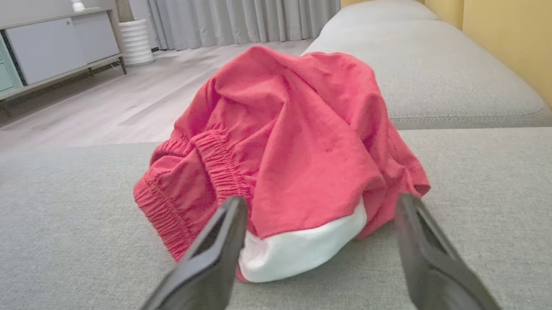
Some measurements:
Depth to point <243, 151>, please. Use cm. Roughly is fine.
Estimated at 26cm.
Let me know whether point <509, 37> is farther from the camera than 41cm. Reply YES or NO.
YES
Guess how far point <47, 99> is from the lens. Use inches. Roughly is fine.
About 105in from the camera.
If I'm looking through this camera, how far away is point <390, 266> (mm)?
Close to 231mm.
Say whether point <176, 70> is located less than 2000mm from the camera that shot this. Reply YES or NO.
NO
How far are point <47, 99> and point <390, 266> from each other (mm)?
approx 2941mm
